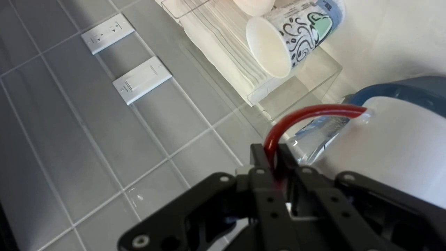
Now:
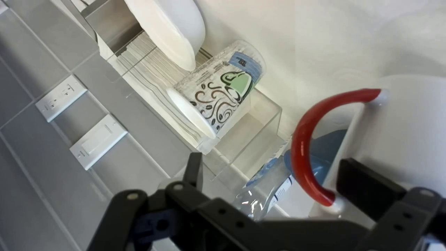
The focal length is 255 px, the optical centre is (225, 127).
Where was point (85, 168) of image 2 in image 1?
[127, 102]
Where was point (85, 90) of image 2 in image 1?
[133, 30]
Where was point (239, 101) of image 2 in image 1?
[315, 45]
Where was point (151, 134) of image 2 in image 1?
[195, 82]
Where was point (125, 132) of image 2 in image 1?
[170, 76]
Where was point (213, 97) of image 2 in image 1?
[299, 32]
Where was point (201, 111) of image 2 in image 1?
[286, 42]
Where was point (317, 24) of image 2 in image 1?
out of view
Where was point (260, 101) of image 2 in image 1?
[317, 60]
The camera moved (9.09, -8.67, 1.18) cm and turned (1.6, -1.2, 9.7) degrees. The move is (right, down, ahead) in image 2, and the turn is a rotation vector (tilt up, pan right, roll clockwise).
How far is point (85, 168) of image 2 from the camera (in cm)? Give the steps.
Same point in image 1: (127, 102)
Lens distortion: small
With the camera's turn undone = (127, 102) rotated by (-1.6, 1.2, -9.7) degrees = (131, 126)
Shift in x = 131 - 85 = 46 px
Pixels from centre = 131 - 225 = -94 px
Depth = (focal length · move right - pixels from centre · move ahead) / shift = (255 · 9.09 - (-94) · 1.18) / 46 = (2317.95 - (-110.92)) / 46 = 2428.87 / 46 = 52.8 cm
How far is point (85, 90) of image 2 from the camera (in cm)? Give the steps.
Same point in image 1: (133, 30)
Lens distortion: small
With the camera's turn undone = (133, 30) rotated by (-1.6, 1.2, -9.7) degrees = (126, 55)
Shift in x = 126 - 85 = 41 px
Pixels from centre = 126 - 225 = -99 px
Depth = (focal length · move right - pixels from centre · move ahead) / shift = (255 · 9.09 - (-99) · 1.18) / 41 = (2317.95 - (-116.82)) / 41 = 2434.77 / 41 = 59.4 cm
